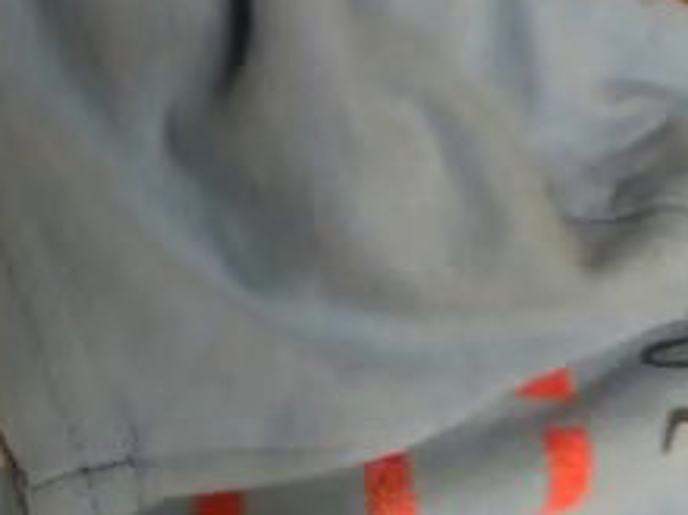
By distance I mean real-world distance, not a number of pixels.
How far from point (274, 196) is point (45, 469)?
0.047 meters

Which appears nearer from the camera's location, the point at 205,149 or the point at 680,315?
the point at 205,149

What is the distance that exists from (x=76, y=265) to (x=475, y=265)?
2.25 inches

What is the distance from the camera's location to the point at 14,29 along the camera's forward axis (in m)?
0.133

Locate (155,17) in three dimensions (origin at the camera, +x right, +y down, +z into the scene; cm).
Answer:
(-2.6, -3.3, 14.0)

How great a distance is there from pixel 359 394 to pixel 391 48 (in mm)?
50

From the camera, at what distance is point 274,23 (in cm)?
13.8

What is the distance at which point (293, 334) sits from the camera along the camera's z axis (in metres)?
0.143

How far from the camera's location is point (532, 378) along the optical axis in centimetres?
15.8

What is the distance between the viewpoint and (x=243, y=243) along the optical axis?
141 mm

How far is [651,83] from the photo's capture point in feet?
0.567

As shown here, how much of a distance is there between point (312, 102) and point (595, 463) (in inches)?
2.86

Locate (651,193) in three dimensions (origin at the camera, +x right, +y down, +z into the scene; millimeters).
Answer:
(50, -11, 167)

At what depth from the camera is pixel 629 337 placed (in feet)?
0.541

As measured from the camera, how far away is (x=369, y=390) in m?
0.146

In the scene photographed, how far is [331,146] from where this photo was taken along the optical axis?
13.9cm

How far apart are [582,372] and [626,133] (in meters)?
0.040

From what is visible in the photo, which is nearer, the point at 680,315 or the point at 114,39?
the point at 114,39

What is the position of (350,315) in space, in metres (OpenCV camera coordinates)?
(0.001, 0.008, 0.144)

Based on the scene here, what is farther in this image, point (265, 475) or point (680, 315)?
point (680, 315)

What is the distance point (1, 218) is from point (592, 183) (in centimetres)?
9.2
